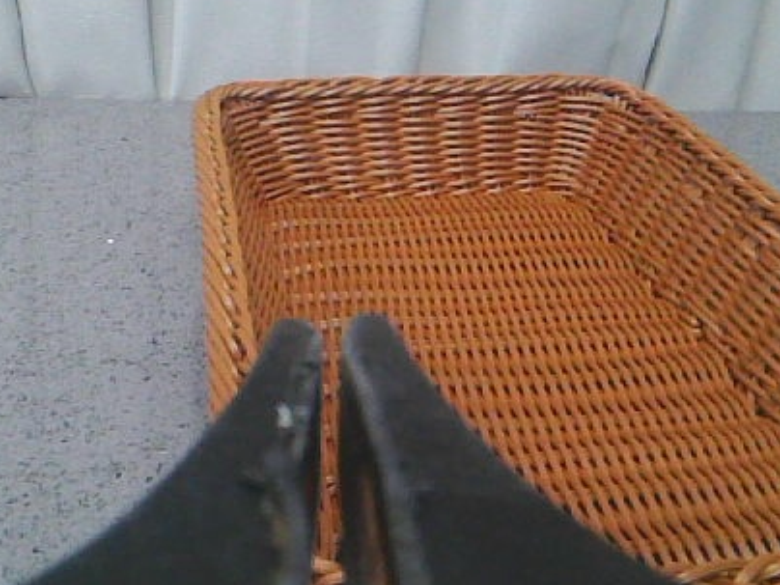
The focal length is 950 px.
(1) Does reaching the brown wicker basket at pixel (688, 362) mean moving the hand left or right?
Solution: right
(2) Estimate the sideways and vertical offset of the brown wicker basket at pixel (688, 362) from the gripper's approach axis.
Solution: 14.8 centimeters right; 13.8 centimeters down
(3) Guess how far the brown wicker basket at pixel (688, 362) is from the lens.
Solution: 38.3 centimeters
